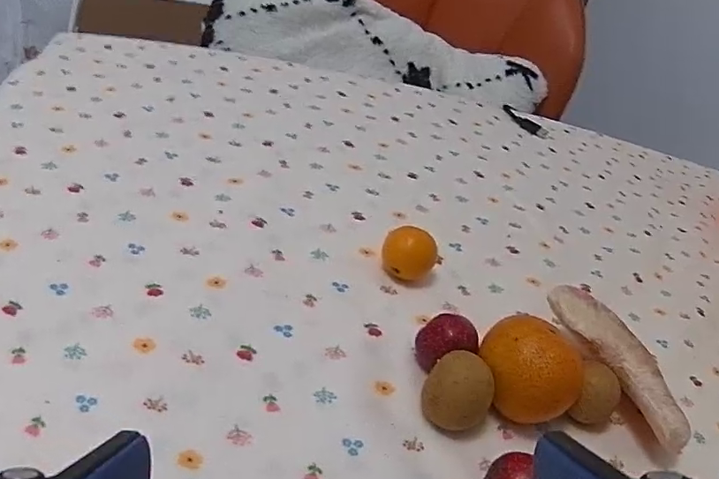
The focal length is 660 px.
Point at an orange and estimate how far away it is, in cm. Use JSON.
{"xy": [535, 365], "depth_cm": 23.2}
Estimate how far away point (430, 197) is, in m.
0.384
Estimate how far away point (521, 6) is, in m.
0.909
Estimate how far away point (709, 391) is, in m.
0.306
